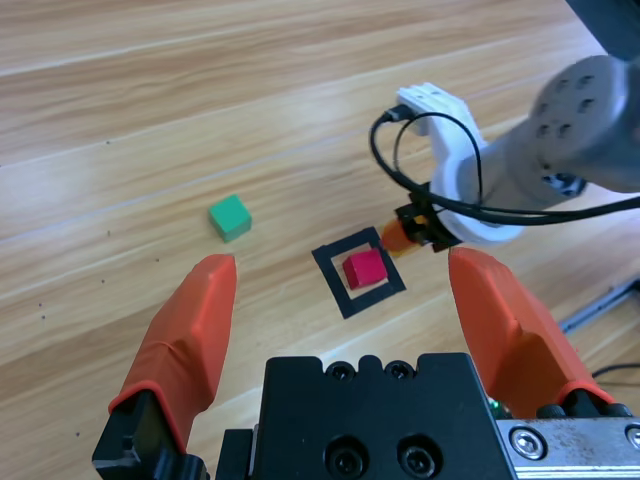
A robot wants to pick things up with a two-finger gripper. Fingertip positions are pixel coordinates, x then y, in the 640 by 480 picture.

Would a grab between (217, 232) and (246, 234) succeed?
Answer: No

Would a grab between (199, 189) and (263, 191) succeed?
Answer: No

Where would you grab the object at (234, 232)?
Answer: [[217, 196], [238, 252]]

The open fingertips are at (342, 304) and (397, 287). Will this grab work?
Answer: No

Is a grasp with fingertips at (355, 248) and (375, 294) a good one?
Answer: Yes

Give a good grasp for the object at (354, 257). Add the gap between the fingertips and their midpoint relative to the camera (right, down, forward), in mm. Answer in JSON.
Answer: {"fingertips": [[346, 246], [378, 299]], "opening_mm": 85, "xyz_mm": [59, 40, 537]}

